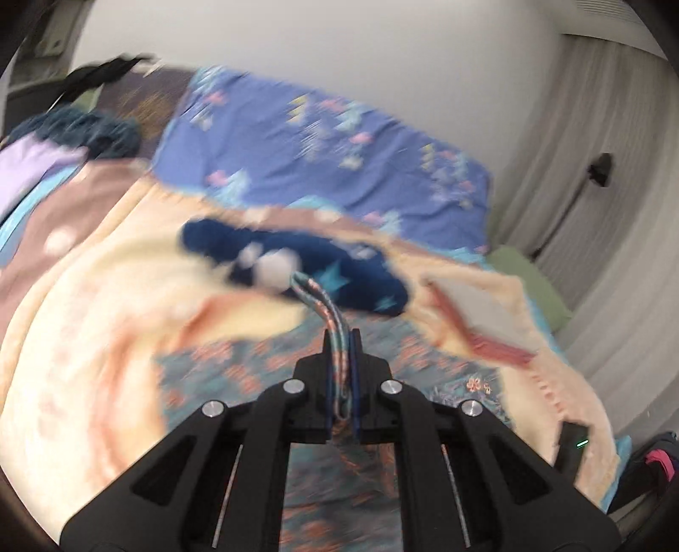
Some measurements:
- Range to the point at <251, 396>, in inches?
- 8.2 inches.
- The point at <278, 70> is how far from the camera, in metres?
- 0.802 metres.
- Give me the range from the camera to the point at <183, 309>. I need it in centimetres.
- 24.5 centimetres.
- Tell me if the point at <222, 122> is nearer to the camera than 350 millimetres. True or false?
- False.
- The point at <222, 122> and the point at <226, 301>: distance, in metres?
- 0.766 metres.
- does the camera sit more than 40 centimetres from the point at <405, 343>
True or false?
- False.
